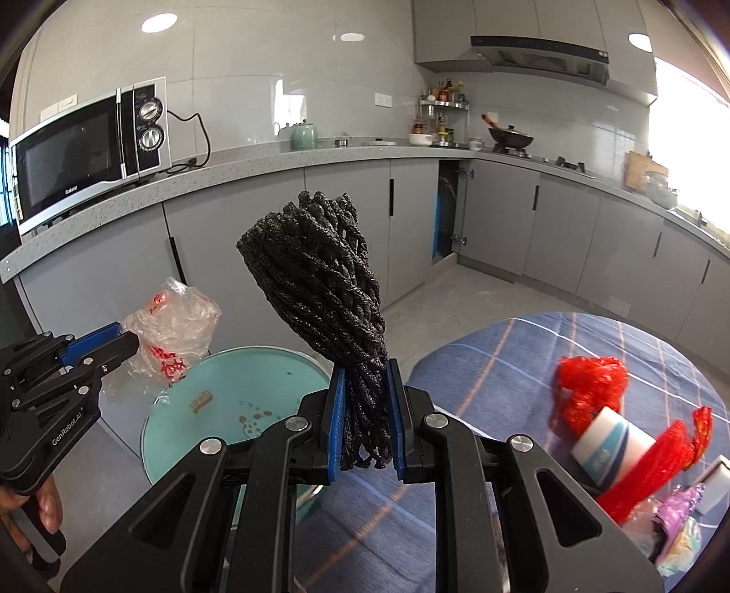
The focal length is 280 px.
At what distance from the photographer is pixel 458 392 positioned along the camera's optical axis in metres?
0.242

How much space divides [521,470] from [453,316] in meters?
1.409

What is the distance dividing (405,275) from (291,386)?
110.3 centimetres

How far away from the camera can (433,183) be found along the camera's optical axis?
1.249 m

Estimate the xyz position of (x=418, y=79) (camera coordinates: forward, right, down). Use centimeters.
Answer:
(167.6, 45.1, -172.0)

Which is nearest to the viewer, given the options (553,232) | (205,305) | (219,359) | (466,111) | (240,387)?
(205,305)

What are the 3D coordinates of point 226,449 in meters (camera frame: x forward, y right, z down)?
(0.062, -0.036, 0.041)

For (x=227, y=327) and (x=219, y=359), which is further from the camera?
(x=227, y=327)

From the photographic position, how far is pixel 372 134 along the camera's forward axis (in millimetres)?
1602

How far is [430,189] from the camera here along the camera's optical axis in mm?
1252

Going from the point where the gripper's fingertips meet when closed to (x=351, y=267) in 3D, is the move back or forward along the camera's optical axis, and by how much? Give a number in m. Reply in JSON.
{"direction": "back", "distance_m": 0.031}

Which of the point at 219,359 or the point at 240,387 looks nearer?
the point at 219,359

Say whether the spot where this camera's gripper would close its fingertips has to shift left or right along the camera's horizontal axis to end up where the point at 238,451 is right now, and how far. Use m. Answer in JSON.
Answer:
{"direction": "left", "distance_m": 0.036}

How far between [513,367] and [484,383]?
0.152 ft

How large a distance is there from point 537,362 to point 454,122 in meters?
2.335

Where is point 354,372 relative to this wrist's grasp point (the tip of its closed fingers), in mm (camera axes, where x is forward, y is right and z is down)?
(-25, -3, -9)

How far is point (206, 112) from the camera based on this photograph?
0.865 metres

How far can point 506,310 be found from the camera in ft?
4.648

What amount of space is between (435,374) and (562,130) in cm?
220.2

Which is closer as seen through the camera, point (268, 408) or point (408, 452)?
point (408, 452)

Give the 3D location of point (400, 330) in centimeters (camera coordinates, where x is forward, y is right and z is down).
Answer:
(129.4, 18.4, 14.4)

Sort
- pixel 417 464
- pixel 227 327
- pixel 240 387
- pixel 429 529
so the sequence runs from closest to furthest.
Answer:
pixel 417 464, pixel 429 529, pixel 240 387, pixel 227 327

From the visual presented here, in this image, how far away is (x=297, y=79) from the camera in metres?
1.083

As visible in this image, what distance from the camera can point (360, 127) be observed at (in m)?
1.507

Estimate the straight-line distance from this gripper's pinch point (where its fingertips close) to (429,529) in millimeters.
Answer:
125

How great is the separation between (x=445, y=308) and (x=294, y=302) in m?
1.434

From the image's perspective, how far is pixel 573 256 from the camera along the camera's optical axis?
4.266ft
